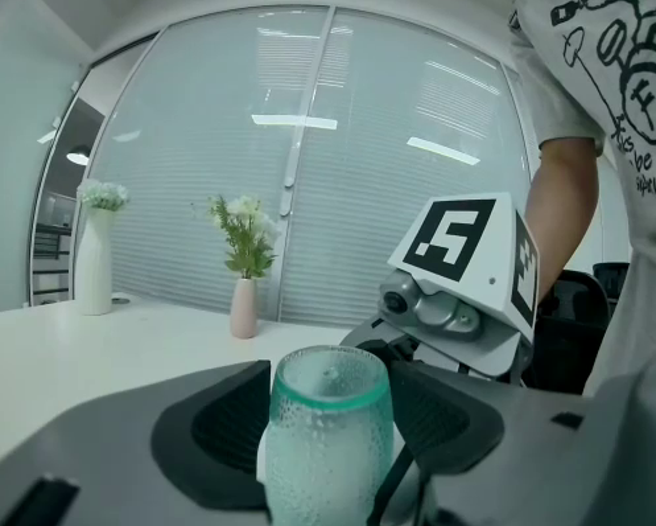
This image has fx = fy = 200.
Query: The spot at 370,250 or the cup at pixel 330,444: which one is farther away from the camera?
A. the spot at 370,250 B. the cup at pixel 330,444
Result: A
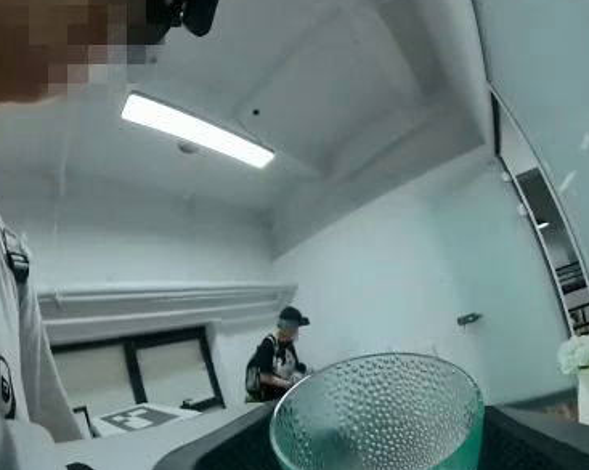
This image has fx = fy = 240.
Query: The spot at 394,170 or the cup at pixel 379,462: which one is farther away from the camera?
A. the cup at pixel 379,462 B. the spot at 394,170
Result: B
